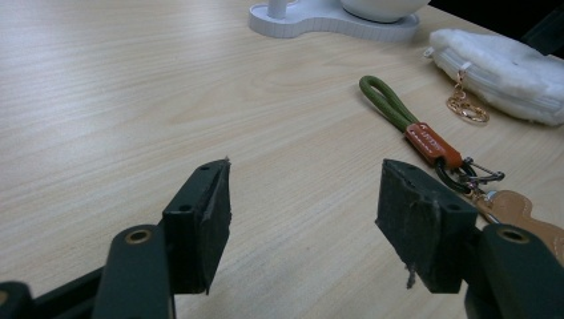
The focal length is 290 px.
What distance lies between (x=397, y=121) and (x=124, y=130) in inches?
7.28

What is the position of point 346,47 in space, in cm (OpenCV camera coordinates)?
(7.0, -12.2, 31.2)

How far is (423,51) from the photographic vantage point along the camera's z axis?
34.4 centimetres

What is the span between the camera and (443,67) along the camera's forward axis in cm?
29.3

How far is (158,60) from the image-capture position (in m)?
0.23

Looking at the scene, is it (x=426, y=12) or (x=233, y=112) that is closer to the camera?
(x=233, y=112)

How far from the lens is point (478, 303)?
0.06 meters

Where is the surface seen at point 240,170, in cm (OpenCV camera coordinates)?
(-2.4, 0.6, 16.3)

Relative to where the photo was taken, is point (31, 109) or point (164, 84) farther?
point (164, 84)

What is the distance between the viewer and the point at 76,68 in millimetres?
205

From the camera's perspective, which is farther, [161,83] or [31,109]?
[161,83]

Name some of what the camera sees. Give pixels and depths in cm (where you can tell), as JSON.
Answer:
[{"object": "gold ring", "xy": [467, 105]}, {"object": "keychain", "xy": [424, 140], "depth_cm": 19.4}, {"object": "pouch", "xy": [504, 71], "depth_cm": 24.5}]

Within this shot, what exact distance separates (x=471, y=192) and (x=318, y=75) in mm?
151

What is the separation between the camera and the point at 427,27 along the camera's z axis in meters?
0.41

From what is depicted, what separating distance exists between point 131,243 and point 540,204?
23.4cm

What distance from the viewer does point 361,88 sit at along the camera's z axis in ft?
0.78

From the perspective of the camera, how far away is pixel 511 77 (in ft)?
0.79

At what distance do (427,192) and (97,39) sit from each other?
27.5 centimetres
